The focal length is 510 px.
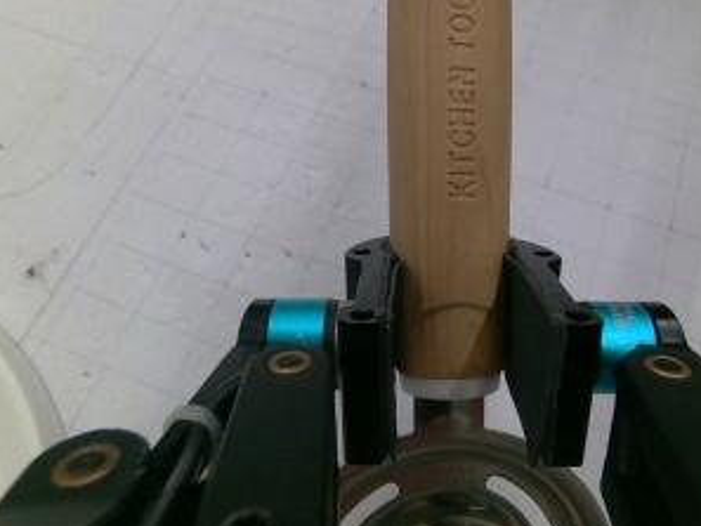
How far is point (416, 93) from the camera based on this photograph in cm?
8.2

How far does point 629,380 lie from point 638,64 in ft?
0.65

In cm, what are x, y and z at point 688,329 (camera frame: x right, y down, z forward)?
(11.6, 2.3, 16.5)

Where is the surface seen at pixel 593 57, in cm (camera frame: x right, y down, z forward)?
(10.5, -8.9, 21.1)

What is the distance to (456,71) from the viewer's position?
0.272 ft

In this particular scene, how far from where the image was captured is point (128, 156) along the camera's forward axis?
8.07 inches

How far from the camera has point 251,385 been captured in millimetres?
66

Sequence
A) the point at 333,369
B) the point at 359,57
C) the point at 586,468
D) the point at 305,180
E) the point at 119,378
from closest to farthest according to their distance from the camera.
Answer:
the point at 333,369 → the point at 586,468 → the point at 119,378 → the point at 305,180 → the point at 359,57

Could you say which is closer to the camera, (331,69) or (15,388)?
(15,388)

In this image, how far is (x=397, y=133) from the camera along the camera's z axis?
0.08 meters

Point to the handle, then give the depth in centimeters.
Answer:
(447, 152), 8.2 centimeters

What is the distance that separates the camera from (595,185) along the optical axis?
18.8cm

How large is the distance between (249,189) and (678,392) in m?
0.16

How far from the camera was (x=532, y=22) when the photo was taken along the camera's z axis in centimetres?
22.0

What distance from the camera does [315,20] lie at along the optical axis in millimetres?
227

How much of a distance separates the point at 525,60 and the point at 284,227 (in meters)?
0.12

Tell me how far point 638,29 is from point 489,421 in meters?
0.18

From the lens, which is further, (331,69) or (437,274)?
(331,69)
